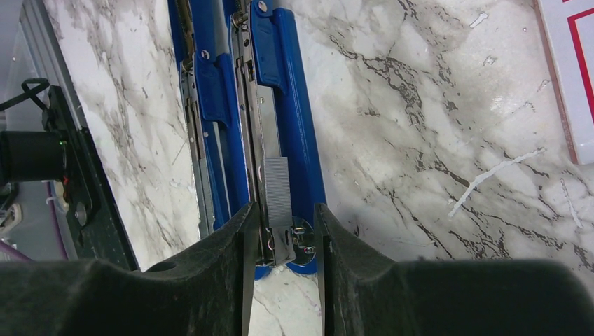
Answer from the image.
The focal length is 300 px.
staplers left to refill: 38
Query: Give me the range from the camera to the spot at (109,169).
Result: roughly 339 mm
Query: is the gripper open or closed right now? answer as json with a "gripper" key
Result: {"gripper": "open"}
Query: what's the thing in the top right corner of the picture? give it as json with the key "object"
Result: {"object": "white box or packet with red edging"}
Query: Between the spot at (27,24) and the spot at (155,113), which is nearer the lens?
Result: the spot at (155,113)
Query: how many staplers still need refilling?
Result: 38 staplers
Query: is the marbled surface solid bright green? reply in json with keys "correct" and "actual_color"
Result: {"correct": false, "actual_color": "white or cream with grey veins"}
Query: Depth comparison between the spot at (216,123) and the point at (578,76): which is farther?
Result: the spot at (216,123)
